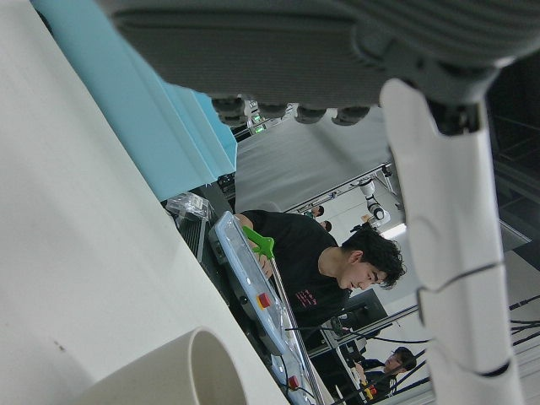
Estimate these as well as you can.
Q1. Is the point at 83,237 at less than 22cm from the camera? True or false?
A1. false

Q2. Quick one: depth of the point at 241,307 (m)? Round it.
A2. around 0.76m

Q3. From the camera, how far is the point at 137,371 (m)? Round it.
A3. around 0.22m

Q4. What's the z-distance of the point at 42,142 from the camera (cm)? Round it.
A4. around 36cm

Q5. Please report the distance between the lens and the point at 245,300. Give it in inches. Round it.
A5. around 29in

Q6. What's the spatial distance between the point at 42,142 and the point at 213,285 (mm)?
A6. around 342mm

